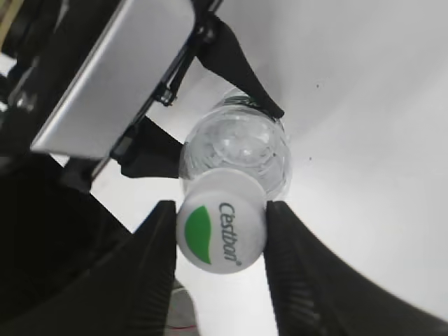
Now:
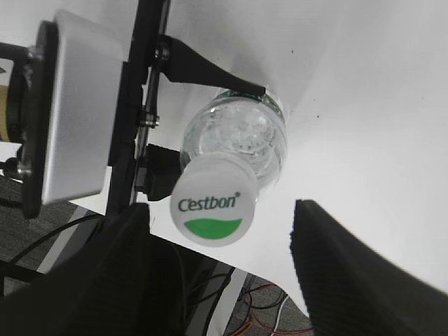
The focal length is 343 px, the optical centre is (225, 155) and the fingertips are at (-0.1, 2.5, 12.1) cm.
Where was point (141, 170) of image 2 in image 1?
[126, 139]
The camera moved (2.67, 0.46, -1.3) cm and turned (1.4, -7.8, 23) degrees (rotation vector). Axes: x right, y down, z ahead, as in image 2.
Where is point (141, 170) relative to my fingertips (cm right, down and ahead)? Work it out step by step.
Same point in image 1: (126, 139)
Lens distortion: small
Without the rotation = (126, 139) rotated by (-1.4, 7.8, -23) degrees = (177, 177)
Disparity in x = 177 - 141 = 36 px
Pixels from centre = 177 - 225 = -48 px
Depth = (focal length * move right - pixels from centre * move ahead) / disparity = (343 * 2.67 - (-48) * (-1.3)) / 36 = (915.81 - 62.4) / 36 = 853.41 / 36 = 23.7 cm
Right of the camera = (x - centre x) * depth / focal length = (141 - 225) * 23.7 / 343 = -5.8 cm
Down from the camera = (y - centre y) * depth / focal length = (170 - 155) * 23.7 / 343 = 1.0 cm
From the fingertips = (right, down, depth) - fingertips = (-5.8, 1.0, 23.7) - (-0.1, 2.5, 12.1) = (-5.7, -1.5, 11.6) cm
Between the fingers? no
